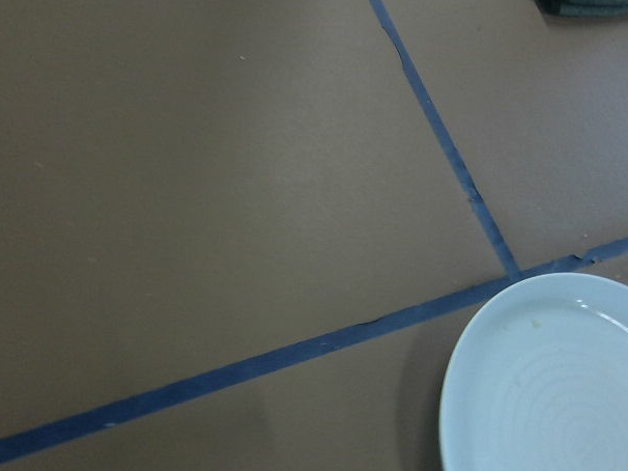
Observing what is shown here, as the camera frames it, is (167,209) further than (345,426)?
Yes

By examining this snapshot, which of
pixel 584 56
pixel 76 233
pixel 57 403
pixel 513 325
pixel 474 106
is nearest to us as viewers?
pixel 57 403

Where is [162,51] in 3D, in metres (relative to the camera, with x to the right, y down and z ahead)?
(-0.091, -0.111, 0.291)

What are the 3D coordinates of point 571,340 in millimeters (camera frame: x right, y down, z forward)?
(145, 59, 269)

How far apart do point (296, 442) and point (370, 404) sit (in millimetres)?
40

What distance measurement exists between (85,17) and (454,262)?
0.262 metres

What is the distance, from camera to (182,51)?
0.294m

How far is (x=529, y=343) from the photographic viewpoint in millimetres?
262

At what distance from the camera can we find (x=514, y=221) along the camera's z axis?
0.298 meters

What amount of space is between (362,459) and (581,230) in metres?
0.200

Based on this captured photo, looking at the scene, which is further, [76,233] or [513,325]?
[513,325]

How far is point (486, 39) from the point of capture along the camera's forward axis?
0.355 metres

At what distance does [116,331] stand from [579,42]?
0.390 metres

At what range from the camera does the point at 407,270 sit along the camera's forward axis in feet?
0.885

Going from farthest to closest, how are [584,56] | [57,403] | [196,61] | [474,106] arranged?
[584,56] → [474,106] → [196,61] → [57,403]

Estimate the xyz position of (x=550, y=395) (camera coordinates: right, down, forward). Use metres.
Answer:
(0.126, 0.086, 0.255)

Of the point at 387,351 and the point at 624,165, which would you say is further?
the point at 624,165

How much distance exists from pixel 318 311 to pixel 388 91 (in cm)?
15.6

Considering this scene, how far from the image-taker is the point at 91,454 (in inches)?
8.11

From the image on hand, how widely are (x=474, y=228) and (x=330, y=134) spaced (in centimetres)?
10.4

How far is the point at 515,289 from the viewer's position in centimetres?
25.7

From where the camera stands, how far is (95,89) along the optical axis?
0.272m

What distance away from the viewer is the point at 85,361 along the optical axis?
219 mm
